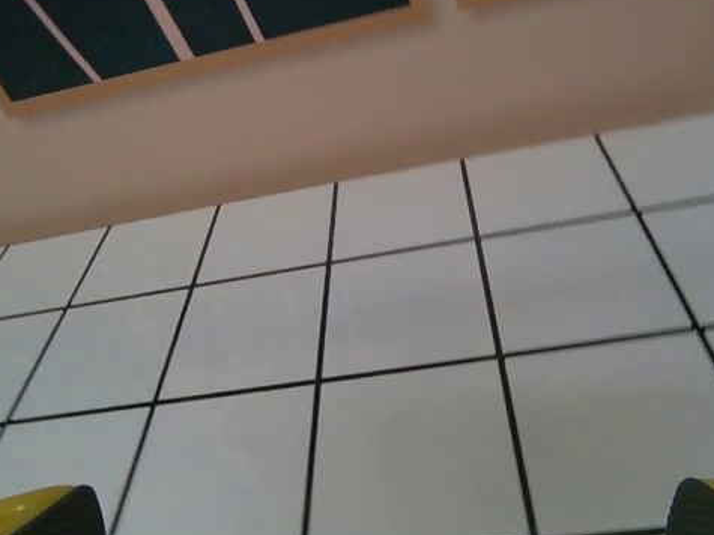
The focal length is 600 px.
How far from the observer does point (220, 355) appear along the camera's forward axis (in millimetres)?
362

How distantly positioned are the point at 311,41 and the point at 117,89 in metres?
0.15

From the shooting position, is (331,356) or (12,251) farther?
(12,251)

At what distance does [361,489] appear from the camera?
10.74 inches

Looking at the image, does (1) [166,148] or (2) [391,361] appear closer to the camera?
(2) [391,361]

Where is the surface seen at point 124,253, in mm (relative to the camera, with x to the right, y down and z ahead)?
(-184, -11, 473)

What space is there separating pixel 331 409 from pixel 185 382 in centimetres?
9.7

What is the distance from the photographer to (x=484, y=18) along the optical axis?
1.357 feet

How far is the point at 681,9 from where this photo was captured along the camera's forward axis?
406 millimetres

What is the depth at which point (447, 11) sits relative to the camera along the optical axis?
0.41m

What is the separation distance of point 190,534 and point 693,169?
37.2cm

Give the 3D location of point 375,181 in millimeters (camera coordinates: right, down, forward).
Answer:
(14, -66, 464)

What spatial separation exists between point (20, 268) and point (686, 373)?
488 millimetres

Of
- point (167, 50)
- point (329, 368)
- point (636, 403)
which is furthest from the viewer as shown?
point (167, 50)

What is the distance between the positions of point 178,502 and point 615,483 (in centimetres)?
20.6

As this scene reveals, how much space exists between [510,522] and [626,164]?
26.9 centimetres

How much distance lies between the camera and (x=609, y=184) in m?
0.40

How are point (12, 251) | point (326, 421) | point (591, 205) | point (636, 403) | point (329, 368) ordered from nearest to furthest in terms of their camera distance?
point (636, 403)
point (326, 421)
point (329, 368)
point (591, 205)
point (12, 251)

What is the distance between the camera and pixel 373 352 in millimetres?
334

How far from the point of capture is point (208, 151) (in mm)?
483

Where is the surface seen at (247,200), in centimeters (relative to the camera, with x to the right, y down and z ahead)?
(-8.9, -5.4, 48.7)

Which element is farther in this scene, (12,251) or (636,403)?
(12,251)

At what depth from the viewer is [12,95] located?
45.4cm
